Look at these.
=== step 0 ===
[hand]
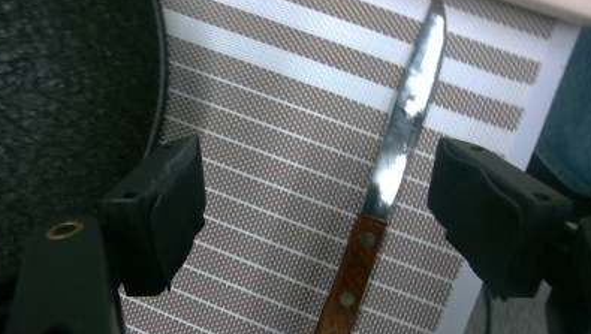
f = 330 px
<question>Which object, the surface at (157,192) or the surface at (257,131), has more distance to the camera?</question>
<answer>The surface at (257,131).</answer>
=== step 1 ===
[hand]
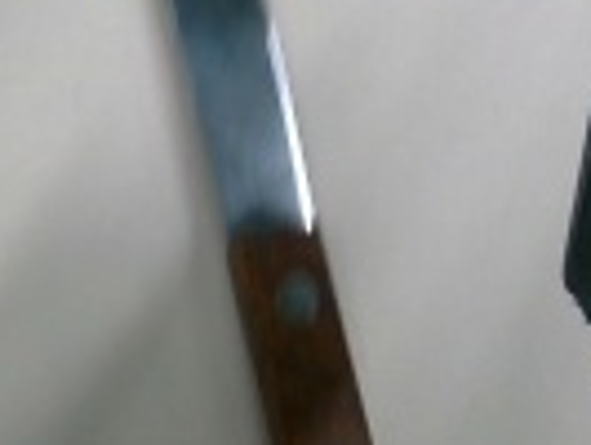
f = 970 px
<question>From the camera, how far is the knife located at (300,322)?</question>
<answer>139mm.</answer>
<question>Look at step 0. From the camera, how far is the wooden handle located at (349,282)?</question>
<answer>146mm.</answer>
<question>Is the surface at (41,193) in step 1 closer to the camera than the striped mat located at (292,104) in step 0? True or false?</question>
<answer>True.</answer>
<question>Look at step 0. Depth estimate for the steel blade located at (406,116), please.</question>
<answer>148mm.</answer>
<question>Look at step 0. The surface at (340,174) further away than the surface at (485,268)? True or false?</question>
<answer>True.</answer>
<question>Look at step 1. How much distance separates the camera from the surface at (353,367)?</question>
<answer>141mm.</answer>
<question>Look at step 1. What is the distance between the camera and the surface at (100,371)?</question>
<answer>132mm.</answer>
